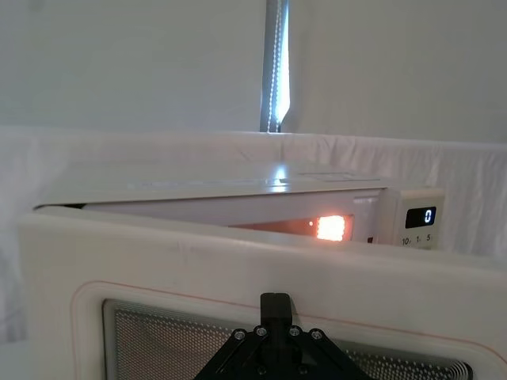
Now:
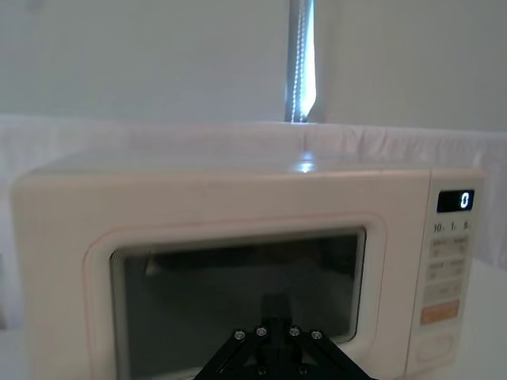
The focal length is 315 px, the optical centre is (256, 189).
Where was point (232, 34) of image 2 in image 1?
[209, 41]
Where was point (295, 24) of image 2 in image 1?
[271, 33]
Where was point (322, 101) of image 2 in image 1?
[296, 107]
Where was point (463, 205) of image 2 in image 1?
[426, 220]
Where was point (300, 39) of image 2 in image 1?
[277, 48]
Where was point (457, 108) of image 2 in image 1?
[418, 116]
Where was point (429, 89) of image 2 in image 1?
[394, 99]
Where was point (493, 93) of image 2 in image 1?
[449, 104]
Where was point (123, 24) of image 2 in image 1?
[99, 26]
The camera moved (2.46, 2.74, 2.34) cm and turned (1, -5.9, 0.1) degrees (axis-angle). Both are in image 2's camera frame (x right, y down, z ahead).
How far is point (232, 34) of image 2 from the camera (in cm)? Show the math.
Same point in image 1: (209, 41)
Lens distortion: small
Corrected for the turn = (209, 41) rotated by (-1, 5.9, -0.1) degrees = (242, 49)
Parallax in y = 49 - 34 = 15 px
Pixels from centre = 49 - 189 = -140 px
Depth = (focal length * move down - pixels from centre * move ahead) / parallax = (315 * 2.74 - (-140) * 2.34) / 15 = (863.1 - (-327.6)) / 15 = 1190.7 / 15 = 79.4 cm
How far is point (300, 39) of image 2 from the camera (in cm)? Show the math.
Same point in image 1: (277, 48)
Lens distortion: small
Corrected for the turn = (277, 48) rotated by (-1, 5.9, -0.1) degrees = (309, 53)
Parallax in y = 53 - 39 = 14 px
Pixels from centre = 53 - 189 = -136 px
Depth = (focal length * move down - pixels from centre * move ahead) / parallax = (315 * 2.74 - (-136) * 2.34) / 14 = (863.1 - (-318.24)) / 14 = 1181.34 / 14 = 84.4 cm
